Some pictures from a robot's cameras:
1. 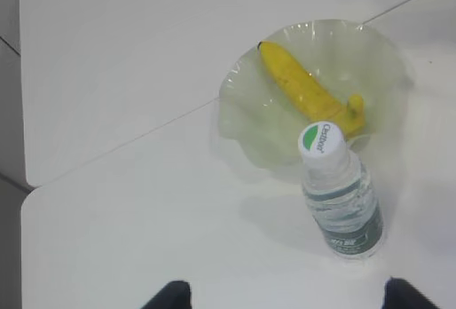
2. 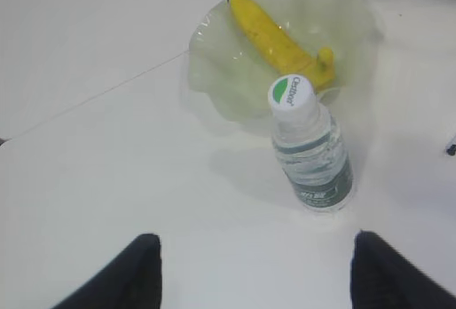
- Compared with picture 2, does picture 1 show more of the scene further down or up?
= up
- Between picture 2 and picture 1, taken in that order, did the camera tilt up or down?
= up
